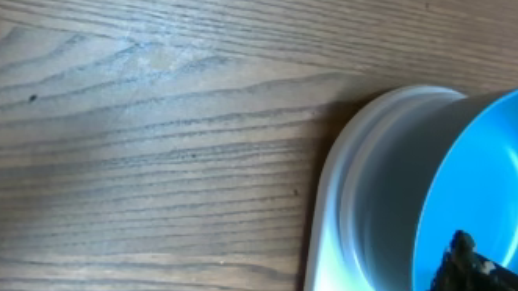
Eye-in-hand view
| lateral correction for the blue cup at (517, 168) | Right |
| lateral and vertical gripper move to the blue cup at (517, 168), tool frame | Right: 198 mm; down: 111 mm |
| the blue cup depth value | 319 mm |
